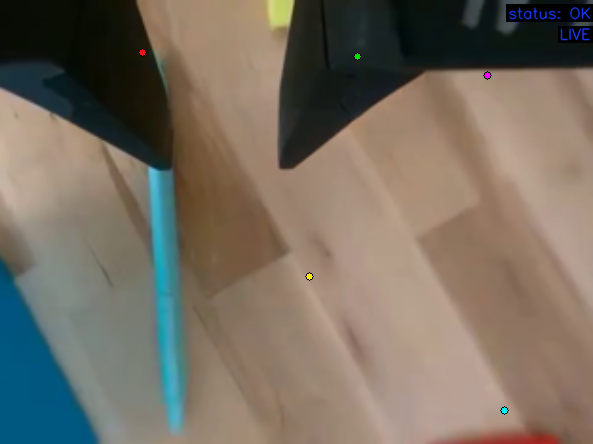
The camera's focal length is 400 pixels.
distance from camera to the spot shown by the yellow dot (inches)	6
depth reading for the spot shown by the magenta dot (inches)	6
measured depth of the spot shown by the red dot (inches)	3
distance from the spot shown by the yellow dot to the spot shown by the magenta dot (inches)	4
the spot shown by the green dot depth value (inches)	2
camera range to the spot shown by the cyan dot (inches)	6
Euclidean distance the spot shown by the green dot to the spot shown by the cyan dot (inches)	6
